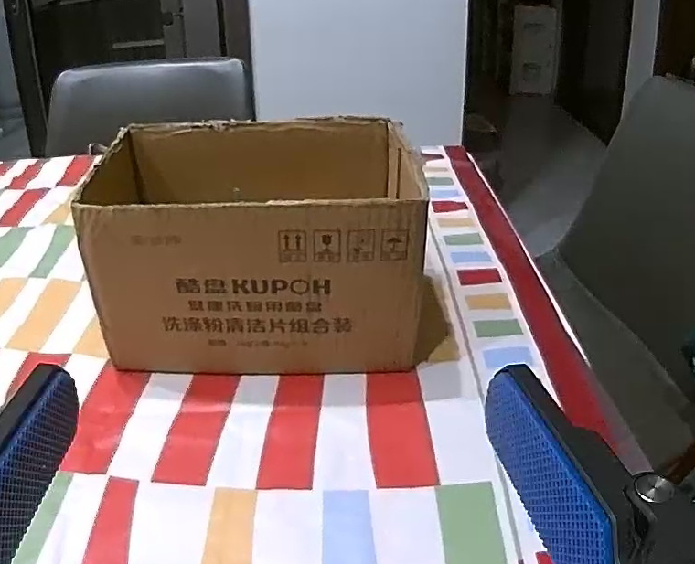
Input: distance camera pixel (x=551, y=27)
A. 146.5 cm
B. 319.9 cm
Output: B
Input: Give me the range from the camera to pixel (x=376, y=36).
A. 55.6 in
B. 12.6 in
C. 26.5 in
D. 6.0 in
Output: A
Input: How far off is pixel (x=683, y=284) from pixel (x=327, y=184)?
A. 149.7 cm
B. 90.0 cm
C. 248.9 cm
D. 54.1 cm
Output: D
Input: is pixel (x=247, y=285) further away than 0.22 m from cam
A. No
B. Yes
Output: B
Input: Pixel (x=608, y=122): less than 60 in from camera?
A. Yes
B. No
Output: B
